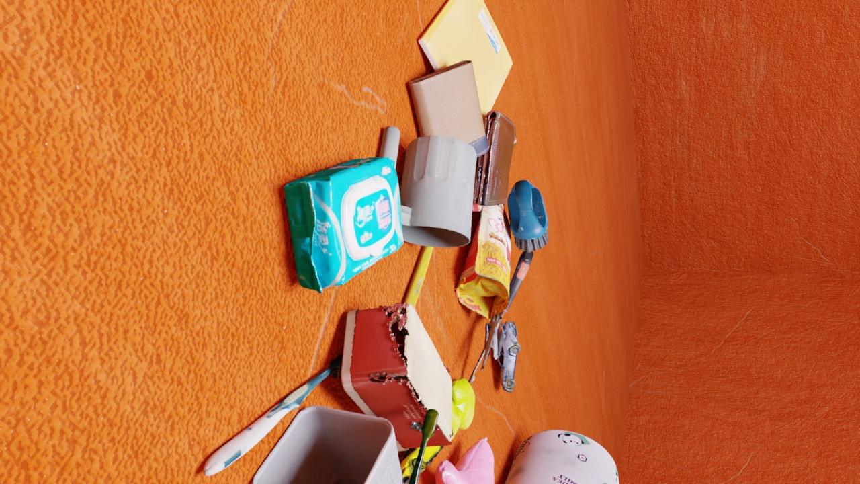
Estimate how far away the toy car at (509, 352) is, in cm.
99.7
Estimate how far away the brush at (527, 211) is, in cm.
92.0
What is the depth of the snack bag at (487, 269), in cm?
90.2
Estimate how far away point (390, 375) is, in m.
0.570
